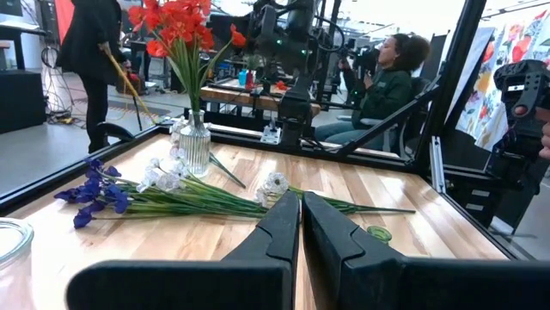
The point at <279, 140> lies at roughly 31.3 in from the camera.
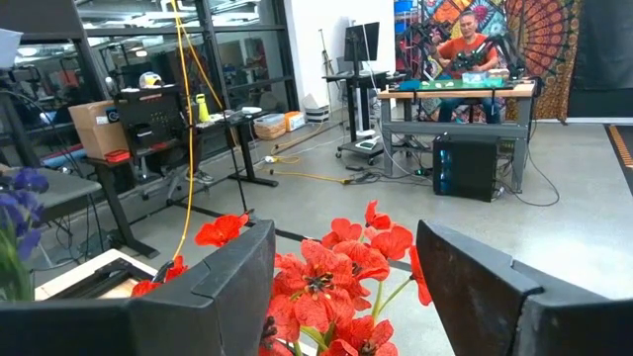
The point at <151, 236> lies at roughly 105.4 in from the camera.
